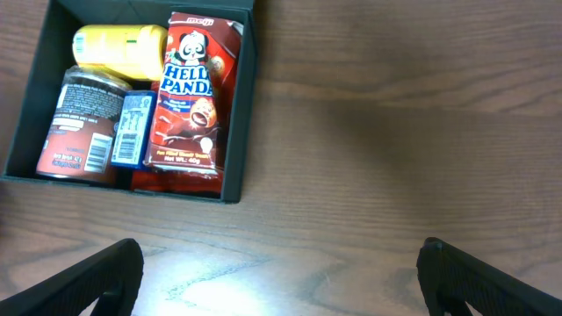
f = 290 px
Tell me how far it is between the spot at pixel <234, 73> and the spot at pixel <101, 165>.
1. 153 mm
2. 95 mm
1
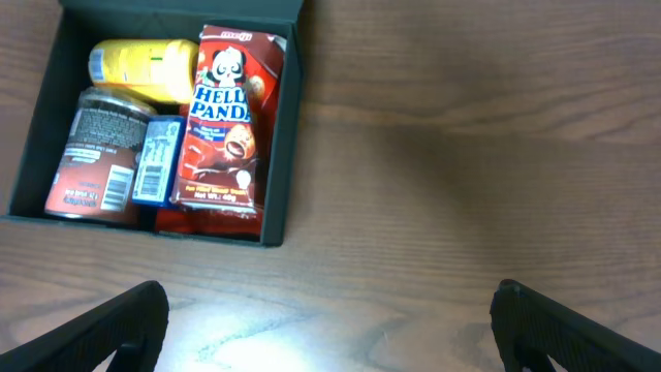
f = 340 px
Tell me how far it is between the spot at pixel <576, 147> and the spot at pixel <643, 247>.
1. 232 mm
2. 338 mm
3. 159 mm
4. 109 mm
4
